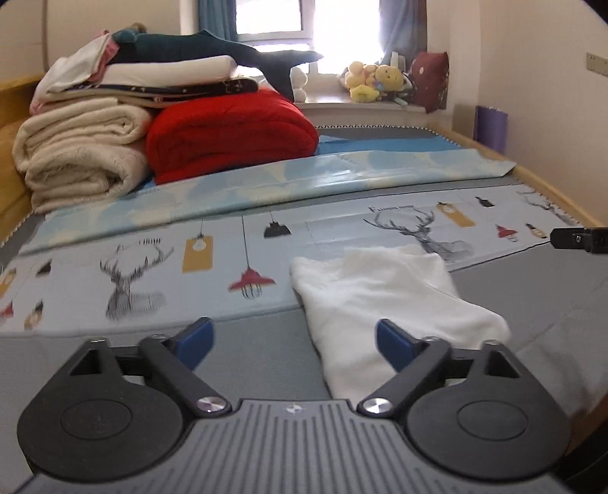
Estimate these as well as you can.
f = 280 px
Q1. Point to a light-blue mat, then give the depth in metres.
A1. (304,171), 0.847 m

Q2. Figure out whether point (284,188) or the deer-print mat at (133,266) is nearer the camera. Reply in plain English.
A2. The deer-print mat at (133,266) is closer to the camera.

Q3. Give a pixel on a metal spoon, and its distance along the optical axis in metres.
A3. I'd need a view that shows the metal spoon, and this one doesn't.

